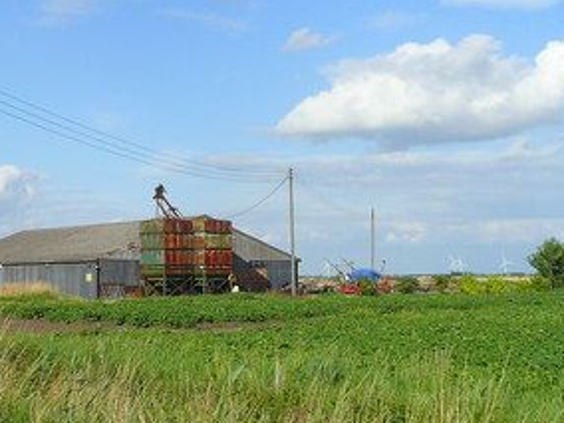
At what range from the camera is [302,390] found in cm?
1258

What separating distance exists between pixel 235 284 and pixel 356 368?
59200 millimetres

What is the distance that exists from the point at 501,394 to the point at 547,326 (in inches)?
669

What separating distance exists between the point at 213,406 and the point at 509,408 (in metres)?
3.54

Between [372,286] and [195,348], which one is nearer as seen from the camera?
[195,348]

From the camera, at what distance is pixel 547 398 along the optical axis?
536 inches

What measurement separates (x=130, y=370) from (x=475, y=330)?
16752mm

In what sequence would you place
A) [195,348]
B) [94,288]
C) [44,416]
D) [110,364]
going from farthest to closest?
[94,288], [195,348], [110,364], [44,416]

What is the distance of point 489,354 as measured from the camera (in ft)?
71.6

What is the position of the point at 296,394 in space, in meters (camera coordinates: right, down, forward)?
(0.17, 2.20, 12.61)

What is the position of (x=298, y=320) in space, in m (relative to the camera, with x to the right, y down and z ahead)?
(0.61, 4.14, 39.82)

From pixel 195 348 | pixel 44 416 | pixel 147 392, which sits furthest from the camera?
pixel 195 348

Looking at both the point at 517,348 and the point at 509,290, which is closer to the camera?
the point at 517,348

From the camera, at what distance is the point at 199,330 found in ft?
115

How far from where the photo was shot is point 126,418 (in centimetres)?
851

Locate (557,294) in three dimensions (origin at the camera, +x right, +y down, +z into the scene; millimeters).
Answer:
(16025, 4943, 64050)

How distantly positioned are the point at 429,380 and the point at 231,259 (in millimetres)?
61325

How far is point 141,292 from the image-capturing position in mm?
68795

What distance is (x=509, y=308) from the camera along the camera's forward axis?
45.9 meters

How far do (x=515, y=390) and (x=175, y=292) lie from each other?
56.0 meters

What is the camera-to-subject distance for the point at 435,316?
1434 inches

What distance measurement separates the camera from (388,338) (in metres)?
25.7

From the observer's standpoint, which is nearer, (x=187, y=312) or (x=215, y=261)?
(x=187, y=312)
